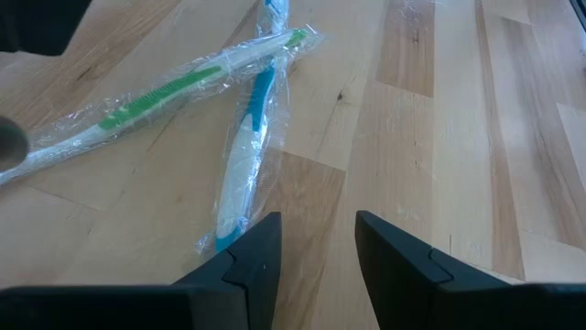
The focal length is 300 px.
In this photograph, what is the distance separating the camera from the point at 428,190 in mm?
146

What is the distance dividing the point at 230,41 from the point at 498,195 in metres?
0.175

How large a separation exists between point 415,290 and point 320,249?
5.8 cm

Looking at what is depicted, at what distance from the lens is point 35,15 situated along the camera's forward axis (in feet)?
0.255

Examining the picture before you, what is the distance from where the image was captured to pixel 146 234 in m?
0.114

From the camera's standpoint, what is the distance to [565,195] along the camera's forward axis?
15.8cm

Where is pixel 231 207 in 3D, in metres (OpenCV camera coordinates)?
(-0.026, 0.016, 0.119)

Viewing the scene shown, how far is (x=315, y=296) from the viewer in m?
0.111

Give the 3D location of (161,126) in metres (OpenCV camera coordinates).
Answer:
(-0.064, -0.020, 0.142)

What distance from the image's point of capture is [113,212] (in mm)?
116

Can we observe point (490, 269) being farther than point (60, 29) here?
Yes

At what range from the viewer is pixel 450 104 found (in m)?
0.183

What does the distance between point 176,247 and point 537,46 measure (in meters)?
0.306

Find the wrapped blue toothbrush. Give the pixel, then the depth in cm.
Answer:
(243, 165), 13.0 cm

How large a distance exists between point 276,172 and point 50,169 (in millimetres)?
95

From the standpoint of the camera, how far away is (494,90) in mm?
199

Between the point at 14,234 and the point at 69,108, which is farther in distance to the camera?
the point at 69,108

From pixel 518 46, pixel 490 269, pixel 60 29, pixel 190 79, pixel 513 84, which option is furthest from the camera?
pixel 518 46
